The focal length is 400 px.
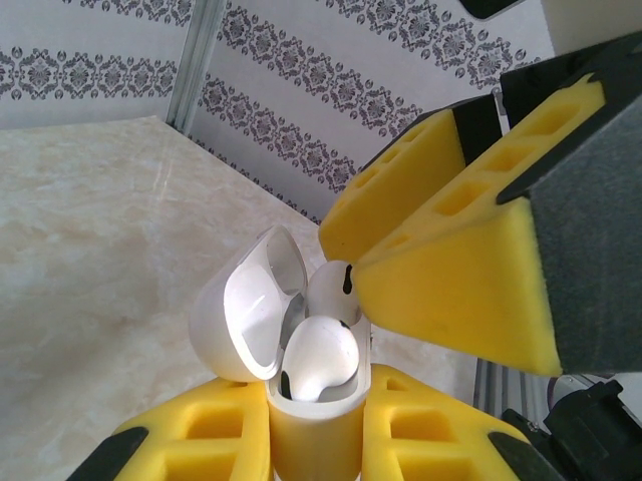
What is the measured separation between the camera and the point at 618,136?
0.06 meters

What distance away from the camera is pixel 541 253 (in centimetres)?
6.5

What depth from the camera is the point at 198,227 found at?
0.54 m

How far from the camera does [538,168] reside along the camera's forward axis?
0.214 ft

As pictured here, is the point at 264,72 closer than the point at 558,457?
No

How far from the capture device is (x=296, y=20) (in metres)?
0.67

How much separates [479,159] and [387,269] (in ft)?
0.10

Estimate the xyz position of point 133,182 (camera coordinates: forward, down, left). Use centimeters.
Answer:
(55.5, -8.6, 25.5)

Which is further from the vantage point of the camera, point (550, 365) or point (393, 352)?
point (393, 352)

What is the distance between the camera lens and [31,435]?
10.60 inches

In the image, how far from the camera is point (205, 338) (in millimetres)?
71

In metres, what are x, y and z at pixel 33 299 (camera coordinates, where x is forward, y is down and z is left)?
(0.349, 0.050, 0.251)

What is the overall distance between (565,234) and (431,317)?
0.03 metres

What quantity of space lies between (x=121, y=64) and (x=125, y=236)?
0.35m

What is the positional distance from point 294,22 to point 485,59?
1.043 ft

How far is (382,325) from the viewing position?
0.09 meters
